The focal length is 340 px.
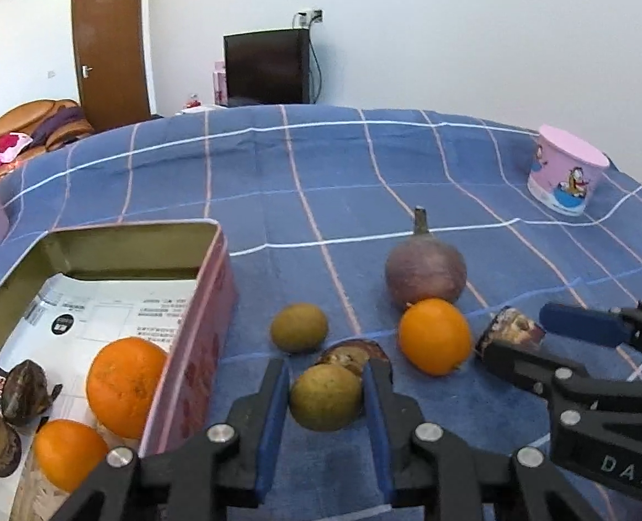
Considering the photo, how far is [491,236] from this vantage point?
26.8 cm

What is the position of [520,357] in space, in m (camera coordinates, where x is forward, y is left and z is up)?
(0.125, -0.088, -0.041)

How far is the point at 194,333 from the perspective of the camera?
0.132 meters

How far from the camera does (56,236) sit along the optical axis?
187 millimetres

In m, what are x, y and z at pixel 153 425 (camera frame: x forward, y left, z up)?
(0.090, 0.055, -0.053)

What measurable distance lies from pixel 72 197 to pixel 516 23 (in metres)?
1.227

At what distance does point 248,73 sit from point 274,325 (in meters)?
1.906

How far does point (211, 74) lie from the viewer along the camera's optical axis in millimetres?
2311

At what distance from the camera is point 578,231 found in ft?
0.978

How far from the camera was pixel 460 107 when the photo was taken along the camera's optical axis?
1.066 metres

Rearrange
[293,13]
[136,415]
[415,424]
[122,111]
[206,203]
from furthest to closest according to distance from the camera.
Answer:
[122,111]
[293,13]
[206,203]
[136,415]
[415,424]

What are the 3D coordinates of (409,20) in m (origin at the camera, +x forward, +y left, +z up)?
(1.037, -0.335, 0.944)

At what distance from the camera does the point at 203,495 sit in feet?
0.175

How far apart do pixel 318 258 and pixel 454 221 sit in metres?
0.135

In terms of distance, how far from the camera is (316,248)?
24.6cm

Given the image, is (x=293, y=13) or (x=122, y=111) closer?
(x=293, y=13)

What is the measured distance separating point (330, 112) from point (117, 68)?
4.157 m

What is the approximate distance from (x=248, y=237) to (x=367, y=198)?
0.403ft

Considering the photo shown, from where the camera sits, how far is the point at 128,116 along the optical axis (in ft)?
11.171

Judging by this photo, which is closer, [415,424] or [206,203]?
[415,424]

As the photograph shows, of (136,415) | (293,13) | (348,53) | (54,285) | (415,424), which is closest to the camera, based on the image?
(415,424)

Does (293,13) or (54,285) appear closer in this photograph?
(54,285)

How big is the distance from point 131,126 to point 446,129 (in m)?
0.384
